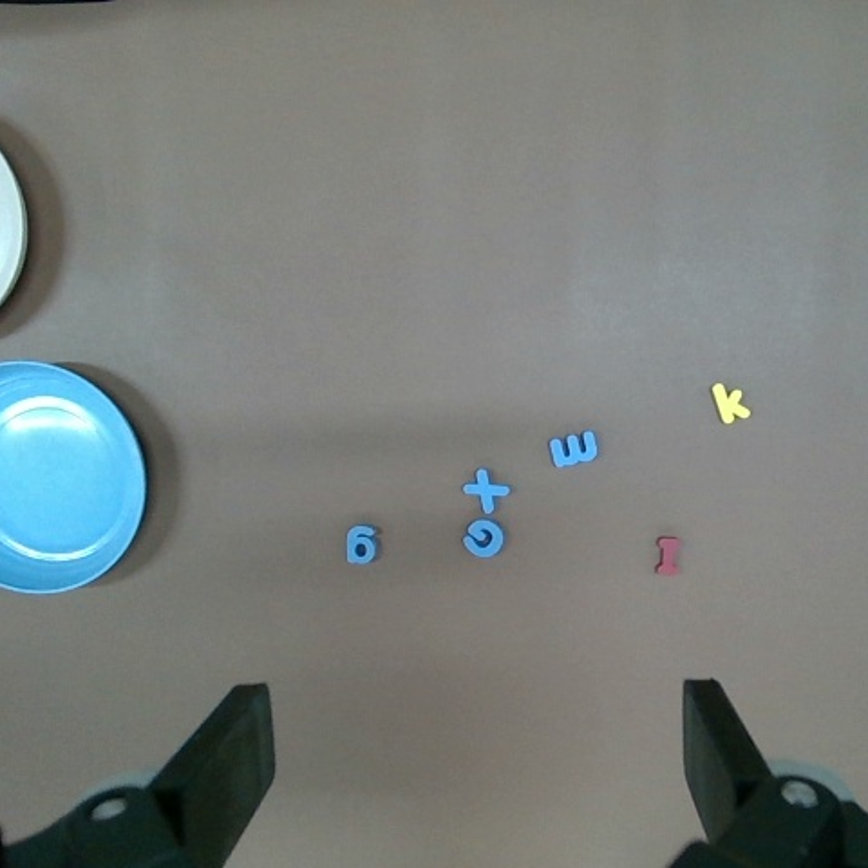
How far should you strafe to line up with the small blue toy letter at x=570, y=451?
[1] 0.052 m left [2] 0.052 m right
2
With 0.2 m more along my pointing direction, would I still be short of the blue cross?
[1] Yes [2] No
1
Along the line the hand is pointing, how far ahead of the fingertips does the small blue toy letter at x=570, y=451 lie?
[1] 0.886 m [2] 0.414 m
2
